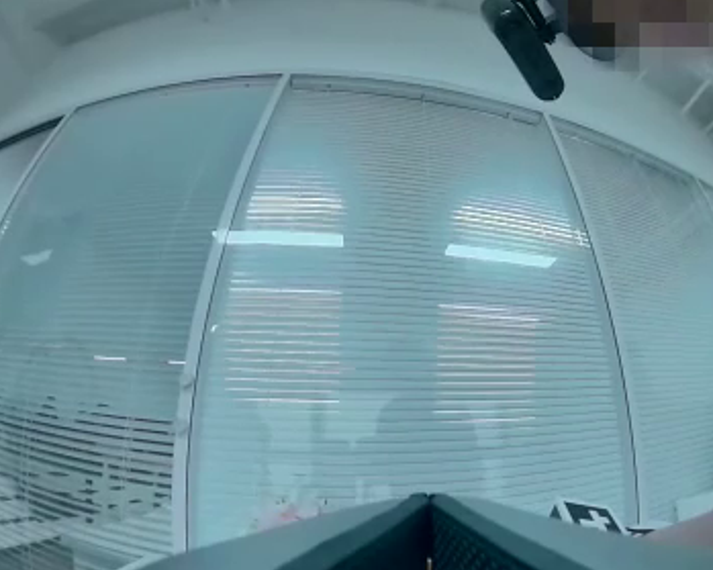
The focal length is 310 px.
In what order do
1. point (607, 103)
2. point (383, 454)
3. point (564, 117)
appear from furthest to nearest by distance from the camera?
1. point (607, 103)
2. point (564, 117)
3. point (383, 454)

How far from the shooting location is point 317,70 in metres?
1.119

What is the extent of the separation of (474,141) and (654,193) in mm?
854

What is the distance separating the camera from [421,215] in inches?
33.14

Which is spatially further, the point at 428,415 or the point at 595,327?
the point at 595,327

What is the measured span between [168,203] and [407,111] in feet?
2.735

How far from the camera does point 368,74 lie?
3.601ft

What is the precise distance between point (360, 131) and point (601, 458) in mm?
1199

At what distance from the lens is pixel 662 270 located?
763 millimetres

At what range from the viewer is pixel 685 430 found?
514mm

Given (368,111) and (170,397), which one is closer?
(170,397)

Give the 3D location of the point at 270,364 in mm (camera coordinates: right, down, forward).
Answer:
(-193, 171, 668)

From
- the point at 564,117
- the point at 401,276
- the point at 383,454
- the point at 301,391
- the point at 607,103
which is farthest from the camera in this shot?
the point at 607,103

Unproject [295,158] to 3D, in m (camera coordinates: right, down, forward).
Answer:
(-0.192, -0.386, 0.945)

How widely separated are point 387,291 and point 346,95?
0.828 m

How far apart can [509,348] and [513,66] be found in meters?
1.451

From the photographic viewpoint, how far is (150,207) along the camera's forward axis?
0.858 m

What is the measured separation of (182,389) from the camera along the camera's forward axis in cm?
61.4

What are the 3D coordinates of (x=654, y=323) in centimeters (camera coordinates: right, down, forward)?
(90.9, 8.7, 67.2)

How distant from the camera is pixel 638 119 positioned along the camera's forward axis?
1203 millimetres

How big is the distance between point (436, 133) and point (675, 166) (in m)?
1.311

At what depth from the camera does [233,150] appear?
37.60 inches

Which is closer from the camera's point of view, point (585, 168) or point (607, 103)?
point (585, 168)
